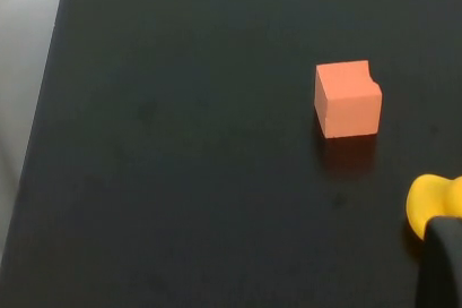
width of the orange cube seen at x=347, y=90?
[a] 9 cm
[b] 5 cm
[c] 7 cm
b
